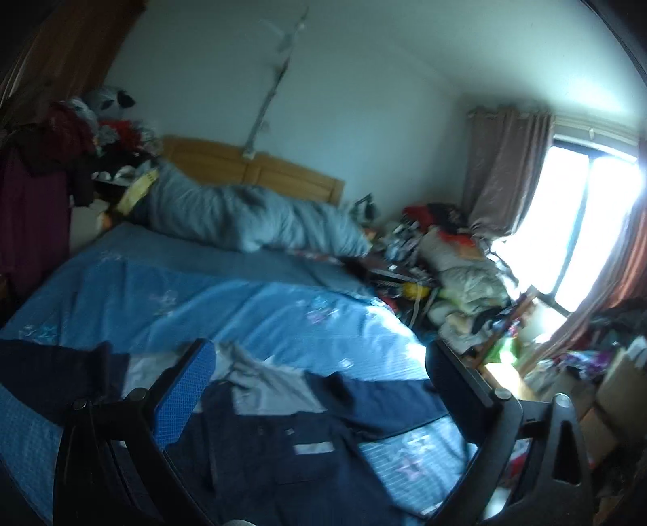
is the navy jacket at (283, 457) nearer to camera compared to the point at (161, 192) yes
Say how far the bed at (210, 291) is from the navy jacket at (283, 457). about 64.7 centimeters
Is the bed at (210, 291) at less than 67 centimeters from the camera? no
Work out how far the point at (365, 214) is from the camera's viewpoint. about 181.9 centimeters
When you look at this photo, can you tell me which of the two, the point at (358, 269) or the point at (392, 445), is positioned farther away from the camera that took it? the point at (358, 269)
Give an estimate of the distance between the point at (471, 121) and the point at (141, 108). about 315.0 centimeters
What's the camera depth reading for the point at (471, 121)? about 198.1 centimeters
How long would a straight line from the point at (478, 439) to the point at (358, 269) be? about 148.6 centimeters
